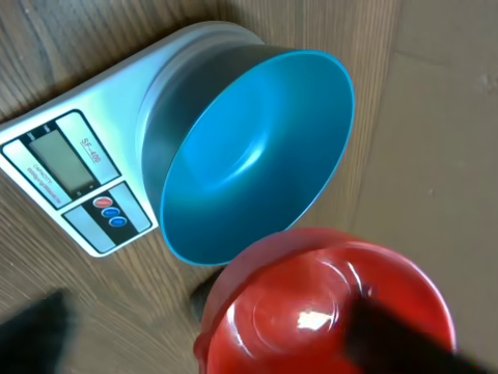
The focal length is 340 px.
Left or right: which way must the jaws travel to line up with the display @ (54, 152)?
Left.
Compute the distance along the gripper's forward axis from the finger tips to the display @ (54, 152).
About 14.0 centimeters.
